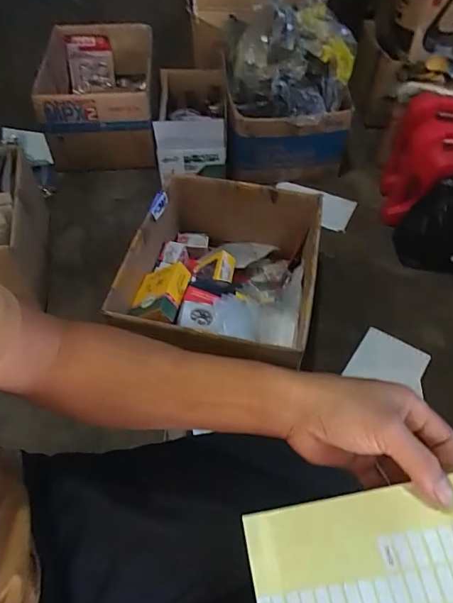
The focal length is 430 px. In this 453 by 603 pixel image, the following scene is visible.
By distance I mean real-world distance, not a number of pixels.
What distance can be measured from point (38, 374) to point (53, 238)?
810 mm

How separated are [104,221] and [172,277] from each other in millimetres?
444

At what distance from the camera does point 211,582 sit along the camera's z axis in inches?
17.79

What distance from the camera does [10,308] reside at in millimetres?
341

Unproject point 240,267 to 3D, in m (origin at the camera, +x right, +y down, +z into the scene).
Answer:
(0.032, -0.078, 0.994)

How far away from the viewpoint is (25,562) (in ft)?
1.277

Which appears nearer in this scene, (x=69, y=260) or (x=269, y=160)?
(x=69, y=260)

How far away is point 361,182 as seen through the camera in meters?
1.272

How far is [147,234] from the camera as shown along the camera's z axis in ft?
2.951

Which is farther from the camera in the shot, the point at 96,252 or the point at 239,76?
the point at 96,252

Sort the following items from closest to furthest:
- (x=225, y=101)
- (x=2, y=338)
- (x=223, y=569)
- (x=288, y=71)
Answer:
(x=2, y=338), (x=223, y=569), (x=288, y=71), (x=225, y=101)

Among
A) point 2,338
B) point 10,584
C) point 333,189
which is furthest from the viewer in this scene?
point 333,189

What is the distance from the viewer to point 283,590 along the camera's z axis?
29.5cm

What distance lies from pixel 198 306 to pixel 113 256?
0.519 metres

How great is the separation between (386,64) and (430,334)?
92.1 centimetres

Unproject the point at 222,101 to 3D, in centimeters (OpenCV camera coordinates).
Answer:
(-1.1, -57.2, 122.1)

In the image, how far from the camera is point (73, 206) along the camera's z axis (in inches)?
48.76

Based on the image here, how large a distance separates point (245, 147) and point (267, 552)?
106.6 cm

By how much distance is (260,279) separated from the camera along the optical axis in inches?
39.04

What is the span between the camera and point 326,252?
115.4 cm

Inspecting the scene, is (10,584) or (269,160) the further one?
(269,160)

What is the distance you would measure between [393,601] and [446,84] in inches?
51.14

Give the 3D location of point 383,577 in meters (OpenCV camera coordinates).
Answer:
(0.104, 0.183, 0.283)
